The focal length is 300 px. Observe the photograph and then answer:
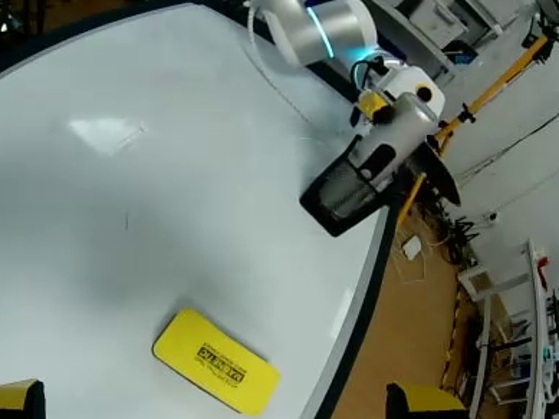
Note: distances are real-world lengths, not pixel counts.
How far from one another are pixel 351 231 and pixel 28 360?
41.0 cm

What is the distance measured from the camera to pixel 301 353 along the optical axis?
0.290m

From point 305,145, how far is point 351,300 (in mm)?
240

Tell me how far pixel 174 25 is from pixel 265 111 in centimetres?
27.3

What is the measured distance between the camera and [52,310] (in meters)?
0.188

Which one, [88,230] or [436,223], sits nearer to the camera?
[88,230]

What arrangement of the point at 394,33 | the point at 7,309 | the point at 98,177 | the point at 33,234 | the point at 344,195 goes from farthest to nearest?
the point at 394,33, the point at 344,195, the point at 98,177, the point at 33,234, the point at 7,309

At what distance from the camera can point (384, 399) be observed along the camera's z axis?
4.138 feet

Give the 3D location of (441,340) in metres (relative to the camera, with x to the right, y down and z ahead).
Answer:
(1.144, 0.805, 1.698)

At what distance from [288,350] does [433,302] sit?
75.23 inches

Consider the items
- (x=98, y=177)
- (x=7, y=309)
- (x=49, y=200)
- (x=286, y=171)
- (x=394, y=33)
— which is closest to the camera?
(x=7, y=309)

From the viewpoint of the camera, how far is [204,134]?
37.2 cm

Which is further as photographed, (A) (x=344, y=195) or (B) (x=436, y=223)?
(B) (x=436, y=223)

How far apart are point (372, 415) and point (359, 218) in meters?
1.327

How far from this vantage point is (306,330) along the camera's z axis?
30.7 centimetres

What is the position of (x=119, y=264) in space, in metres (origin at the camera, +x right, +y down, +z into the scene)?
(-0.141, 0.047, 0.240)

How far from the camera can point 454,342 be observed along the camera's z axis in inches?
70.25

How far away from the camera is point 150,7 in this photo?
499 mm

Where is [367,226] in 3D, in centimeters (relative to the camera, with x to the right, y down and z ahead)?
(13.5, 2.2, 45.1)

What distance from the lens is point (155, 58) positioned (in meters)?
0.412

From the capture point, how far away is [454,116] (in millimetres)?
1937

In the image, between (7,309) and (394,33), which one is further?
(394,33)

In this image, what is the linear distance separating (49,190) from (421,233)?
7.472 ft
